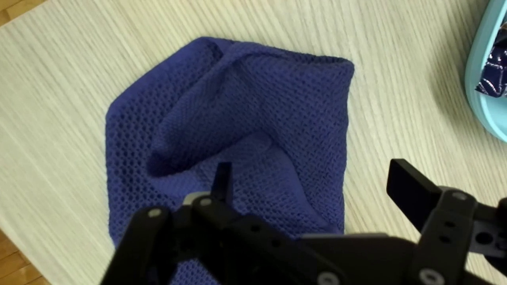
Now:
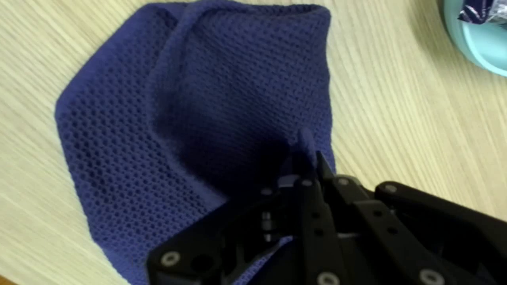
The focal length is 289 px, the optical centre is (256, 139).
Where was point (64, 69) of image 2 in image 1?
[123, 79]
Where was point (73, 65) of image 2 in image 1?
[130, 77]
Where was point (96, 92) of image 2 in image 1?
[144, 101]
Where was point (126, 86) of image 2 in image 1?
[169, 101]
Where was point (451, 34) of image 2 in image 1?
[470, 103]
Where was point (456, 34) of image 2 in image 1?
[474, 103]
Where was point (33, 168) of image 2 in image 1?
[75, 158]
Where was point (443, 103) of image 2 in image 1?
[460, 167]
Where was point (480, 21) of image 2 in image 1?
[496, 94]
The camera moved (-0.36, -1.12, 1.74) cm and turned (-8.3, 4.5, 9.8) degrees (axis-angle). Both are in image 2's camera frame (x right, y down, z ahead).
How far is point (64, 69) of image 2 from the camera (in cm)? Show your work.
In image 1: (123, 79)
Lens distortion: small
Corrected for the turn = (123, 79) rotated by (8.3, -4.5, -9.8) degrees = (76, 58)
Disparity in x = 76 - 64 = 12 px
Pixels from centre = 76 - 256 = -180 px
Depth = (focal length * move right - pixels from centre * move ahead) / disparity = (289 * (-0.36) - (-180) * 1.74) / 12 = (-104.04 - (-313.2)) / 12 = 209.16 / 12 = 17.4 cm
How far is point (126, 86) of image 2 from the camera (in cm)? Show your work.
In image 1: (169, 101)
Lens distortion: small
Corrected for the turn = (169, 101) rotated by (8.3, -4.5, -9.8) degrees = (132, 74)
Disparity in y = 74 - 86 = -12 px
Pixels from centre = 74 - 139 = -65 px
Depth = (focal length * move down - pixels from centre * move ahead) / disparity = (289 * (-1.12) - (-65) * 1.74) / (-12) = (-323.68 - (-113.1)) / (-12) = -210.58 / (-12) = 17.5 cm
